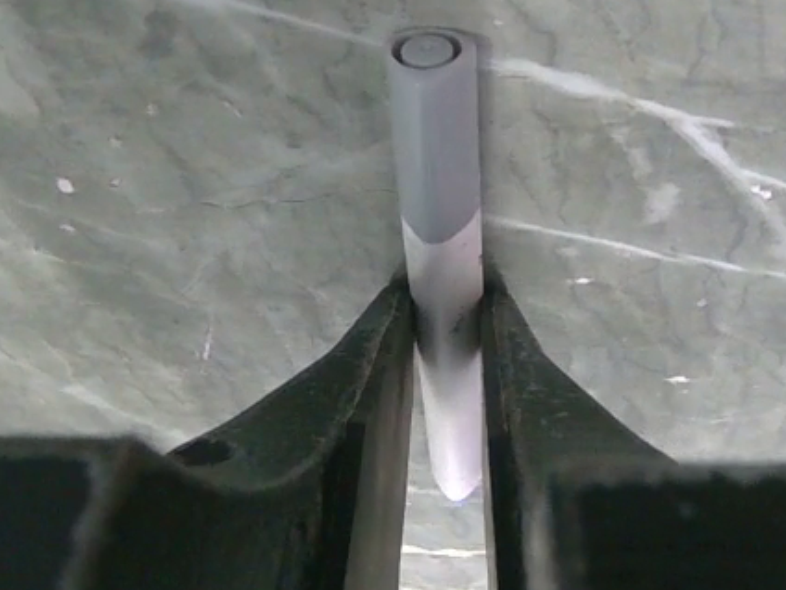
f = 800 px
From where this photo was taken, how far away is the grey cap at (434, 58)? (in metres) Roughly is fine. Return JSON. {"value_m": 0.11}
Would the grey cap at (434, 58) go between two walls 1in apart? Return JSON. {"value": true}
